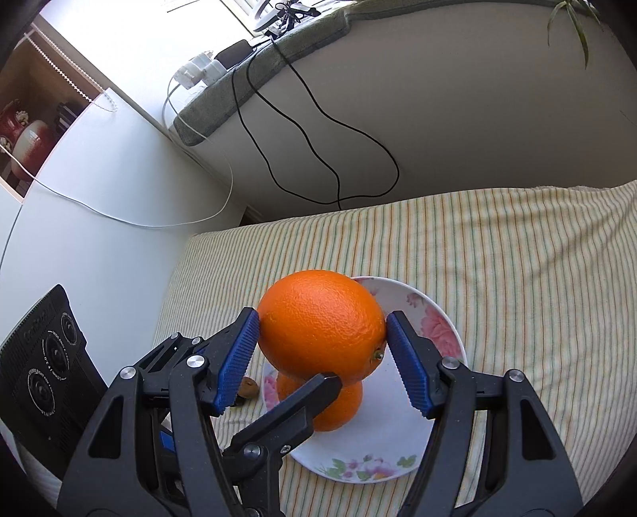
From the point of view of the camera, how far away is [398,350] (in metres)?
0.09

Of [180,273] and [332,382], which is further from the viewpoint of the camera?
[180,273]

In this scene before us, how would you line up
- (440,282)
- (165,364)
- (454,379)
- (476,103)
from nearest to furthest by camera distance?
(454,379), (165,364), (440,282), (476,103)

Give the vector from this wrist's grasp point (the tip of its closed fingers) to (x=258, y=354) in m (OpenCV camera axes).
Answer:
(-0.074, 0.084, 0.134)

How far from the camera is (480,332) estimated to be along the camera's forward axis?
161 mm

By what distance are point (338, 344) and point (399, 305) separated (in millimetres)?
104

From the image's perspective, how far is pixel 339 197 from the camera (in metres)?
0.51

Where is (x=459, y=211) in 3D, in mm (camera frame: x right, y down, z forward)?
(140, -41, 216)

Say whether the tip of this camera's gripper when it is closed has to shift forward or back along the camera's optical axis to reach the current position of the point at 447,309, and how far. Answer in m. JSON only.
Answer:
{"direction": "forward", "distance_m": 0.056}

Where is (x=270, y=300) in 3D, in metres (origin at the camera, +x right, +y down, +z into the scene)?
(-0.024, 0.024, 0.118)

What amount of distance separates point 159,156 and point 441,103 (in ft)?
1.85

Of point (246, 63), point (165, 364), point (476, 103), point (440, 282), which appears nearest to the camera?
point (165, 364)

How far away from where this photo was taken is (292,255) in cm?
30.7

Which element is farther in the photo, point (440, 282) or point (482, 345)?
point (440, 282)

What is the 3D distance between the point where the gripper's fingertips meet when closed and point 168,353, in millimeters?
107

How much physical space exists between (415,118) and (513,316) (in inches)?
11.89

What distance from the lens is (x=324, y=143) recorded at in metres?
0.39

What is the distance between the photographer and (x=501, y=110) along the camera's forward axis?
240mm

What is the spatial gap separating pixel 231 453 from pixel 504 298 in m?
0.21

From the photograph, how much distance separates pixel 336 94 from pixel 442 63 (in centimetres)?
16.1

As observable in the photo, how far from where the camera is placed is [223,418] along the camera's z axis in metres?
0.24

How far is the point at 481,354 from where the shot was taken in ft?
0.50

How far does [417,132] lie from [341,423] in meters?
0.39

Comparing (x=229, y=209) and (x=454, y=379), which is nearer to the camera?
(x=454, y=379)

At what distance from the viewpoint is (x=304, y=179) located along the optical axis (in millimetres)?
476

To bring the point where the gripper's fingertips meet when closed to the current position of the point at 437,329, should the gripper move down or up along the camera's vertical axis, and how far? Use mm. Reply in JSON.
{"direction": "down", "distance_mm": 20}

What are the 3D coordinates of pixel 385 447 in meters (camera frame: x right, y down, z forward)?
(0.051, 0.152, 0.140)
